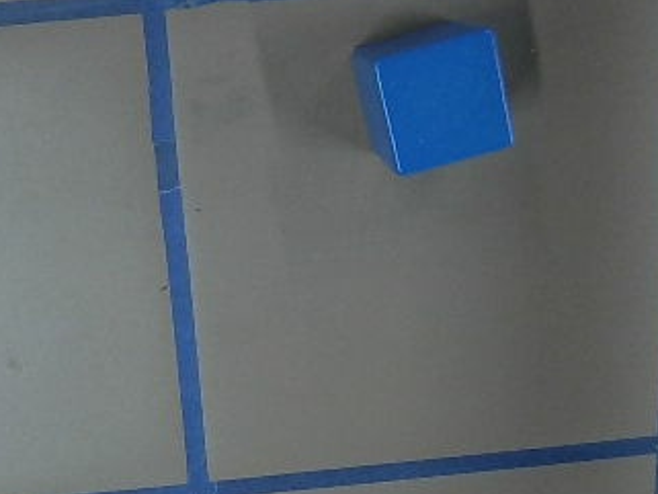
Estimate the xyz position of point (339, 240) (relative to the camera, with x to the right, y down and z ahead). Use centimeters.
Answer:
(0.5, -0.3, 44.8)

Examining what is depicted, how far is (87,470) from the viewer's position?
0.461 metres

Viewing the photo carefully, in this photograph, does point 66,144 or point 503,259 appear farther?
point 503,259

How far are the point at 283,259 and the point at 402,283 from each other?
0.058 m

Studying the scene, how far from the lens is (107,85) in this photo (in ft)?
1.350

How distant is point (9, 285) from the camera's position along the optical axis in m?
0.430

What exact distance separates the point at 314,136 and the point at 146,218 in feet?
0.279

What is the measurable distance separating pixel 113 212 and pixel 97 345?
0.216 ft

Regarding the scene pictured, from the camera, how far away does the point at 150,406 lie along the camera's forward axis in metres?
0.457

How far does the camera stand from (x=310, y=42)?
0.420m

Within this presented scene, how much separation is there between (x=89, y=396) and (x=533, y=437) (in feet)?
0.730

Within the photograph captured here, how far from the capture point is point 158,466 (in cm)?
46.7

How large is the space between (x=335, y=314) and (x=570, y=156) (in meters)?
0.131

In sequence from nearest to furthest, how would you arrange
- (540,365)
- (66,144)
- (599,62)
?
(66,144) < (599,62) < (540,365)

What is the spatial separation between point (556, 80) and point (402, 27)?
0.246ft

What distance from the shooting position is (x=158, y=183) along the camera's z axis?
0.427m

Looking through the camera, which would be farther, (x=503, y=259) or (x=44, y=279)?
(x=503, y=259)

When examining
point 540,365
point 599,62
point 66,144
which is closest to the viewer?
point 66,144

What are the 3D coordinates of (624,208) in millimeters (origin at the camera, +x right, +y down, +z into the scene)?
(137, -18, 465)

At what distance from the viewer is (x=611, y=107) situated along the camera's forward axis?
0.450 m

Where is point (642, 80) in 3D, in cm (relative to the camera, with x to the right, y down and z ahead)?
(14.1, -7.5, 44.9)

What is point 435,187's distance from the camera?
1.470 ft
